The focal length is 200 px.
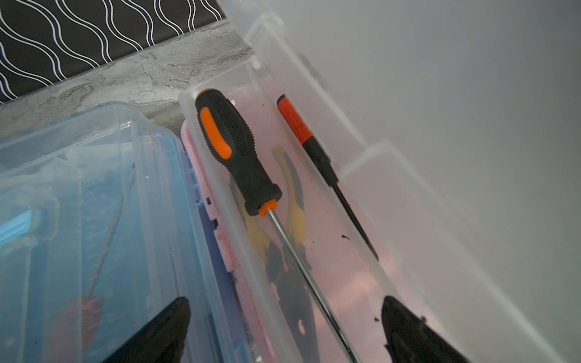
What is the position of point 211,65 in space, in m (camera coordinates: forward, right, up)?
(0.312, -0.114, 0.151)

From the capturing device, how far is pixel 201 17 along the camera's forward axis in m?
0.376

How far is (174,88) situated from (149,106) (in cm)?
4.3

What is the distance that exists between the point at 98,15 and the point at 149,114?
0.194 m

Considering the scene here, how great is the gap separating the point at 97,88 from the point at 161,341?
377 millimetres

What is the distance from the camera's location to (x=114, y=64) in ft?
1.073

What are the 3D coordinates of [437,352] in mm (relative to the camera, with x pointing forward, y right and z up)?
(61, 45, -51)

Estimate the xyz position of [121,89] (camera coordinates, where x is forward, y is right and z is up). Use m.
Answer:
(0.304, -0.247, 0.115)

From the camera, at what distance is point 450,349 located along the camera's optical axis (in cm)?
6.1

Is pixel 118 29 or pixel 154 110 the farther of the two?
pixel 118 29

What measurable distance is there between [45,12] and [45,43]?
4.3 centimetres

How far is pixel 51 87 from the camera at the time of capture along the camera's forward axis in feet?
1.059

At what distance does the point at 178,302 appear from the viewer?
87 millimetres

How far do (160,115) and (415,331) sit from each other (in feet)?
1.072

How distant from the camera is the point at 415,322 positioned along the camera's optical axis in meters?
0.071

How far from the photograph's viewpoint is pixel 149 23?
13.79 inches

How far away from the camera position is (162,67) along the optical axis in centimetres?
31.6

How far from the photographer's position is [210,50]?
32.6 cm

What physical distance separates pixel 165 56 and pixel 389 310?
0.407 meters

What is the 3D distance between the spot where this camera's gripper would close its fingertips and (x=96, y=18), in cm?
46.8

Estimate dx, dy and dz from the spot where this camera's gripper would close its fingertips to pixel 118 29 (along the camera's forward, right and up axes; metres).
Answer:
(0.243, -0.281, 0.273)
